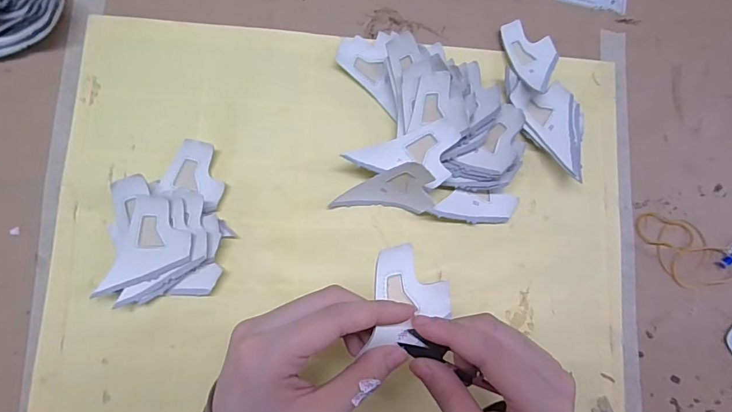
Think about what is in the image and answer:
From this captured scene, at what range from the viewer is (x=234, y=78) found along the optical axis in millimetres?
352

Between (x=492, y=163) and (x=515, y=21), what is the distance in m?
0.14

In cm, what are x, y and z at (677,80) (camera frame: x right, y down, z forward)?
(28.0, -11.2, 36.8)

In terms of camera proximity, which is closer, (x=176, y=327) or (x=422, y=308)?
(x=422, y=308)

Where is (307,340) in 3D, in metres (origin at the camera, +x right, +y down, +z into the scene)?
(-0.027, 0.065, 0.213)

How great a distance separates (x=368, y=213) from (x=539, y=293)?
15.3 cm

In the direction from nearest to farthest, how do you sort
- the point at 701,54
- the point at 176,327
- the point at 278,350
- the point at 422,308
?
the point at 278,350, the point at 422,308, the point at 176,327, the point at 701,54

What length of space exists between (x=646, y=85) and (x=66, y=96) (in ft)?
1.58

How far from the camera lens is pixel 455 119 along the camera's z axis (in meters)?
0.33

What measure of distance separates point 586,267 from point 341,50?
27.0 centimetres

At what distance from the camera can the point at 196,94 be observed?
35.0cm

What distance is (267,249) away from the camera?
34.1 cm

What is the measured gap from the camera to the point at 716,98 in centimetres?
36.5

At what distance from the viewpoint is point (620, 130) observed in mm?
363

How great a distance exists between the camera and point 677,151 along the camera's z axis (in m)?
0.36

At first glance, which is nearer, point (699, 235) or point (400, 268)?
point (400, 268)

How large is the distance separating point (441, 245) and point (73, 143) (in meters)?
0.30

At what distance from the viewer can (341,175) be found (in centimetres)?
35.0

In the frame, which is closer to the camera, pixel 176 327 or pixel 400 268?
pixel 400 268

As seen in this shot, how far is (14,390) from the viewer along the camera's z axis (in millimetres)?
324

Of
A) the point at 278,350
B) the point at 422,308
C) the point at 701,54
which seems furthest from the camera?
the point at 701,54

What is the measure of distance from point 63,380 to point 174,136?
0.19 metres

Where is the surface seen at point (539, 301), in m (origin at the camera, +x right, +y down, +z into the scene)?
(0.141, 0.078, 0.347)
